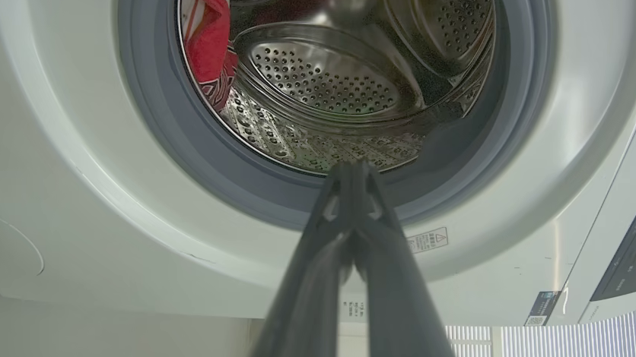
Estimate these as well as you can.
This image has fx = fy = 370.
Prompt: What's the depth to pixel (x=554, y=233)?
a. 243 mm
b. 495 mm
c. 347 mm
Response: c

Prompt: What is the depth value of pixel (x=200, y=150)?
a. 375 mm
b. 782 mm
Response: a

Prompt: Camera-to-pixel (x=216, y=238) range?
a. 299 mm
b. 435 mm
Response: b

